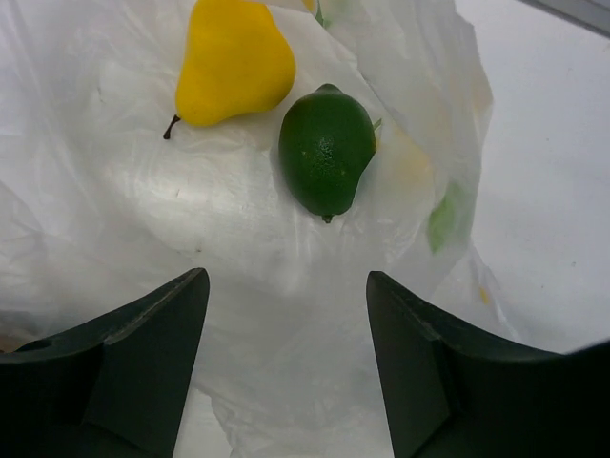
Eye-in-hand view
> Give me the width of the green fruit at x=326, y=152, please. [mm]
roughly 60 mm
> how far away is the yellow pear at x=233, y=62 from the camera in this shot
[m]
roughly 0.221 m
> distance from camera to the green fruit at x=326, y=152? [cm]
roughly 23.0 cm
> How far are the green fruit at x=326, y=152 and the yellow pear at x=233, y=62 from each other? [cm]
roughly 7.7 cm
